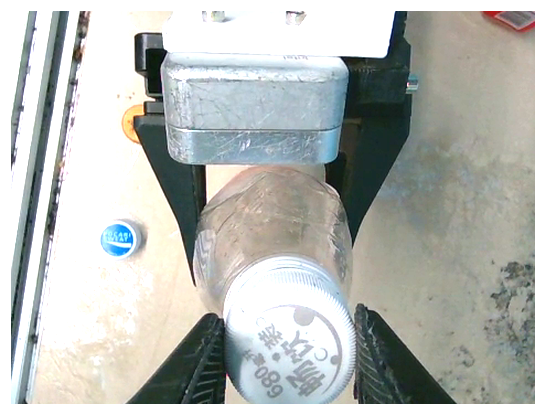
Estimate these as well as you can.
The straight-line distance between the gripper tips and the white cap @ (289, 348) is 3 millimetres.
